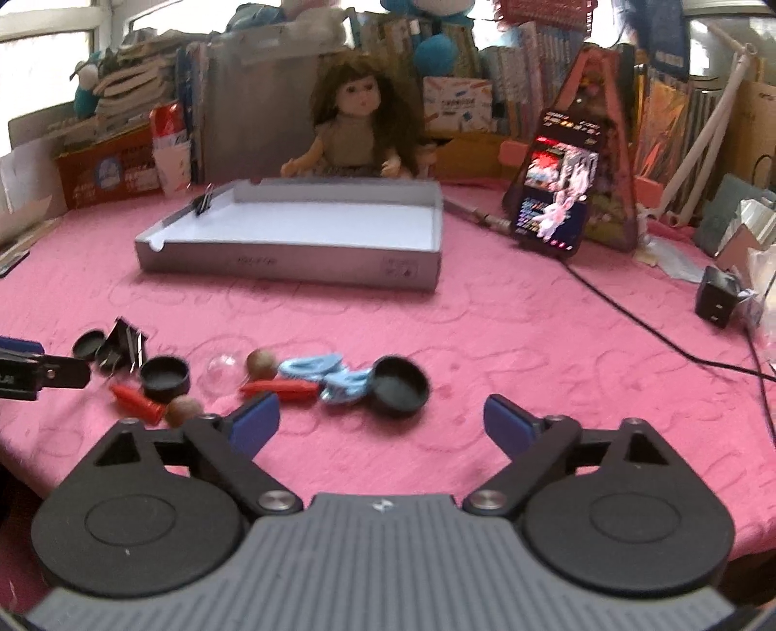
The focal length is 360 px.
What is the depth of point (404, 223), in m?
0.417
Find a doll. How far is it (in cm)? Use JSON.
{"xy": [367, 128], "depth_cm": 50.0}
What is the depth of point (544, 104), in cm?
53.5
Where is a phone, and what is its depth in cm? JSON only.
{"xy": [551, 213], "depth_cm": 34.8}
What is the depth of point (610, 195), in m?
0.362
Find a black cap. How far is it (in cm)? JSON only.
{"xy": [397, 386], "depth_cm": 19.0}
